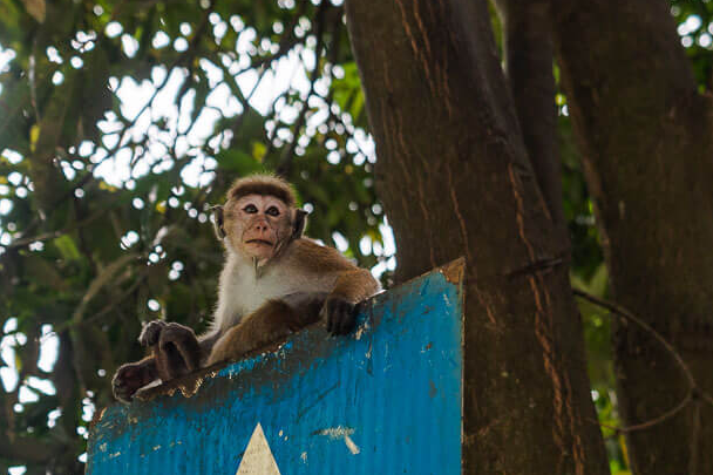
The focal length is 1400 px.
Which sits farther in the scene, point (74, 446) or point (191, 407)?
point (74, 446)

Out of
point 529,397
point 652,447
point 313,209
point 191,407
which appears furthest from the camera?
point 313,209

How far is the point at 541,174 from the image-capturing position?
288cm

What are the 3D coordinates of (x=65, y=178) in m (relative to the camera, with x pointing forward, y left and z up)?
(3.63, 0.75, 0.15)

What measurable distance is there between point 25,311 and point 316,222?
103 centimetres

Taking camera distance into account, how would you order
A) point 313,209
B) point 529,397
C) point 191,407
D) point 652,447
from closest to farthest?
point 191,407
point 529,397
point 652,447
point 313,209

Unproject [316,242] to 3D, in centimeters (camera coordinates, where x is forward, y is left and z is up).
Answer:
(320, 9, -1)

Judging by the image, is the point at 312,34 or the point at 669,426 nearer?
the point at 669,426

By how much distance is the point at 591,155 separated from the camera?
3.34 metres

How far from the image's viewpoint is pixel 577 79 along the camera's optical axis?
3430 millimetres

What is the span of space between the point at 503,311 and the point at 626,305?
0.92 metres

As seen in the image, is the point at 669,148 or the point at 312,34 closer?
the point at 669,148

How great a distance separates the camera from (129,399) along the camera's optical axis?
2014 millimetres

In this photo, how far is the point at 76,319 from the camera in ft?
10.4

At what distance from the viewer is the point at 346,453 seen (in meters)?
1.61

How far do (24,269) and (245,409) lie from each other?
186 centimetres

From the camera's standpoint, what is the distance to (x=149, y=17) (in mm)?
4056

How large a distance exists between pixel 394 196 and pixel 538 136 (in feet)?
2.06

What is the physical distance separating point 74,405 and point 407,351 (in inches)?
78.3

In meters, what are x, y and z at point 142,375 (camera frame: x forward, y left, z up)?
(2.53, 0.39, -0.25)

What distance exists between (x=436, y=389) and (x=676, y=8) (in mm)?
4675

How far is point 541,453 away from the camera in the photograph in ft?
7.08

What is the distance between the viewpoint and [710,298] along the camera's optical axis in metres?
3.07
